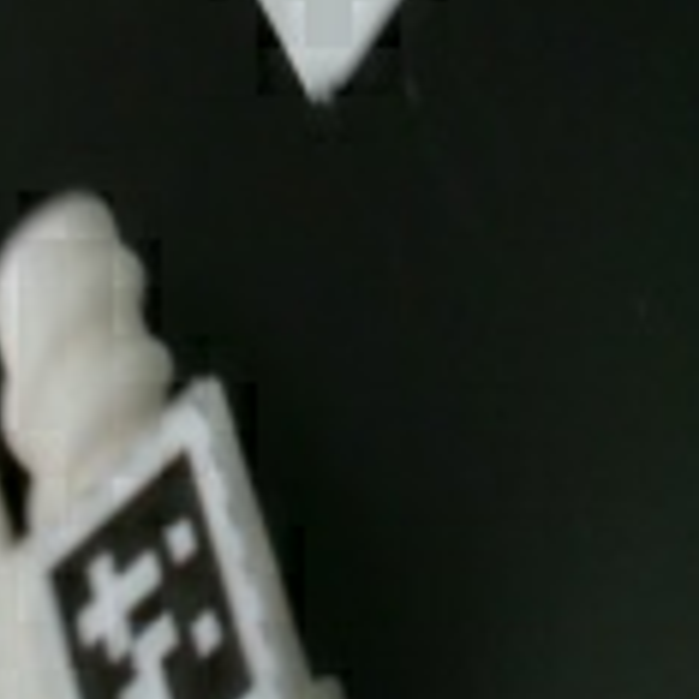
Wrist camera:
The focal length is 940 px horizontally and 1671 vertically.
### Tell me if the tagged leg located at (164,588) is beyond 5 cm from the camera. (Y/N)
Y

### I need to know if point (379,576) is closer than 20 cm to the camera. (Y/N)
Y

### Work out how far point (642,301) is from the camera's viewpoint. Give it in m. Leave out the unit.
0.172

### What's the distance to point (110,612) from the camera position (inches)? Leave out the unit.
4.7

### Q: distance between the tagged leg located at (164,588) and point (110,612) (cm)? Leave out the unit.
0.7

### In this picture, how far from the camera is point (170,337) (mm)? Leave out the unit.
158

